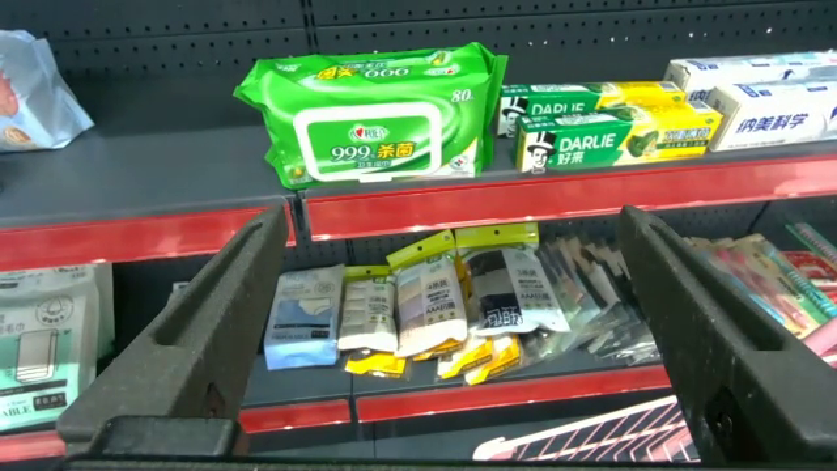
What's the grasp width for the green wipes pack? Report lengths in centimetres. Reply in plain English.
That'd be about 11.2 centimetres.
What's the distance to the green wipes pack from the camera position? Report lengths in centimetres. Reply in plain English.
34.9 centimetres from the camera.
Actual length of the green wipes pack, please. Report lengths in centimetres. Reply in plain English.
I'd put the green wipes pack at 19.9 centimetres.
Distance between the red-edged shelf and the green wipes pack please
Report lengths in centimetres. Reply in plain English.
Roughly 23.7 centimetres in a straight line.
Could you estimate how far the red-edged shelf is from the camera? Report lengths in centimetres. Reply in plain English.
Depth: 40.5 centimetres.
